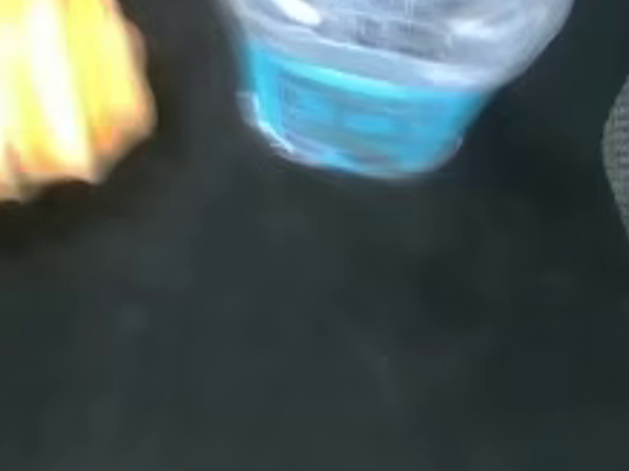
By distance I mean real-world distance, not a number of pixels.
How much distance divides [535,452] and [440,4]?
15.5cm

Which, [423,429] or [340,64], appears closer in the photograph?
[340,64]

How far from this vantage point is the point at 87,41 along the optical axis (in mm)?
240

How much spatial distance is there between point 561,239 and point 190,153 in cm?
10.6

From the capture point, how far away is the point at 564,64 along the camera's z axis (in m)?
0.274

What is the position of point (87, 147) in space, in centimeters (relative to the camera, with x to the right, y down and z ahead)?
(-6.2, -2.4, 24.7)

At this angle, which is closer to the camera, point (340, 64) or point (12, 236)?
point (340, 64)

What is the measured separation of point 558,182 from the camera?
270mm

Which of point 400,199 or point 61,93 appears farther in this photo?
point 400,199

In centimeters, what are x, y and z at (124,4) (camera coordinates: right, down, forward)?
(-5.8, -7.0, 27.5)

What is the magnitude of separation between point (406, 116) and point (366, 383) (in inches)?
3.94

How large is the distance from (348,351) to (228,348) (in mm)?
33

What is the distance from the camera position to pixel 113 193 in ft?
0.881

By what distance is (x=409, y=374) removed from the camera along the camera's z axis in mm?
263

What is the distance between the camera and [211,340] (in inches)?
10.40

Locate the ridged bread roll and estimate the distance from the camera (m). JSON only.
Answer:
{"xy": [10, 93], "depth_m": 0.235}

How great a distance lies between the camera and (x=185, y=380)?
26.3 cm

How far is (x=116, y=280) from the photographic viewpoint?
26.6 cm
